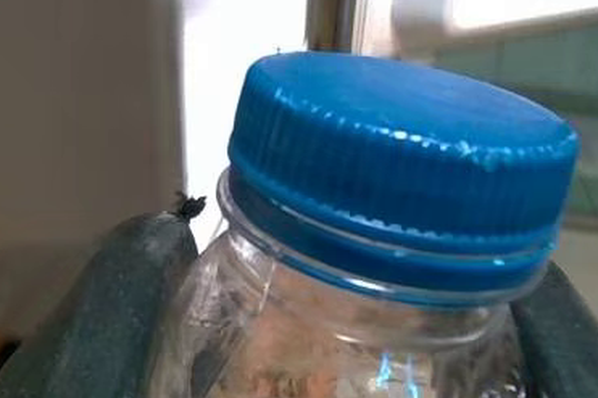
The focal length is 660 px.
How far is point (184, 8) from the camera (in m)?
0.228
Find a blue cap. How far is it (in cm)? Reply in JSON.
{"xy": [398, 173], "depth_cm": 5.6}
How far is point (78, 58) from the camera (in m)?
0.229
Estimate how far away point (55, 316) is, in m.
0.069
